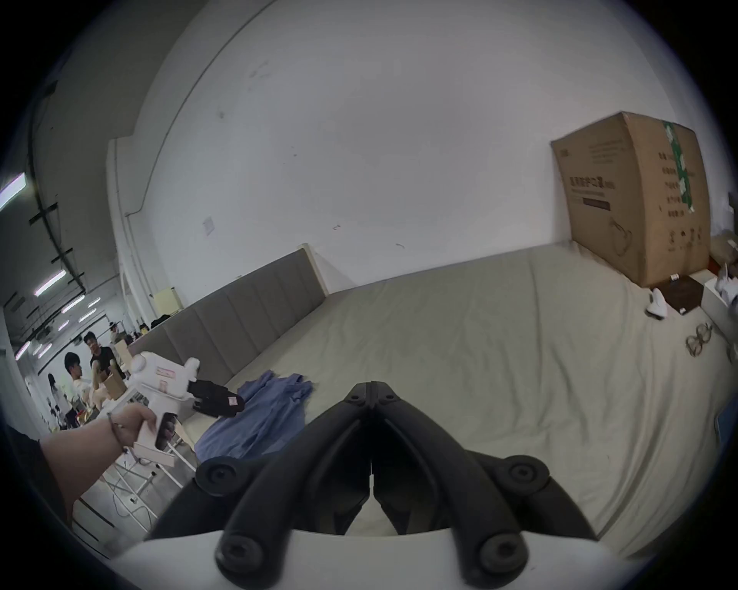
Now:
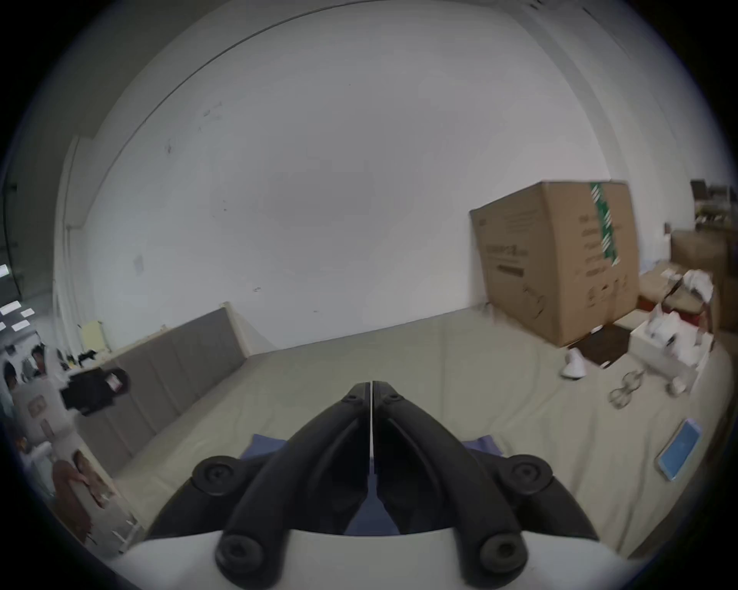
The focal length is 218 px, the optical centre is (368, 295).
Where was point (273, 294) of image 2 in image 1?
[353, 230]
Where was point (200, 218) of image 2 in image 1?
[267, 167]
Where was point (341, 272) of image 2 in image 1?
[423, 203]
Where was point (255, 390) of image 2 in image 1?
[340, 322]
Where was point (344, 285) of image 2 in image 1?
[427, 216]
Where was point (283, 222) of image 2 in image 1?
[358, 157]
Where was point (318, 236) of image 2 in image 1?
[395, 168]
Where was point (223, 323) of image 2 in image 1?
[303, 263]
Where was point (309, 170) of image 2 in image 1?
[377, 105]
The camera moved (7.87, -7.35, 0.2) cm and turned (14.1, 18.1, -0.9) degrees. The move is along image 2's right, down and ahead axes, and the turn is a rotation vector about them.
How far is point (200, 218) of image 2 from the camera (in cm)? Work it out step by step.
Match in image 1: (267, 167)
Lens distortion: too large to triangulate
Depth by eye: about 112.1 cm
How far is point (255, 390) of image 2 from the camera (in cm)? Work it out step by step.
Match in image 1: (340, 322)
Lens distortion: too large to triangulate
Depth by eye: about 77.8 cm
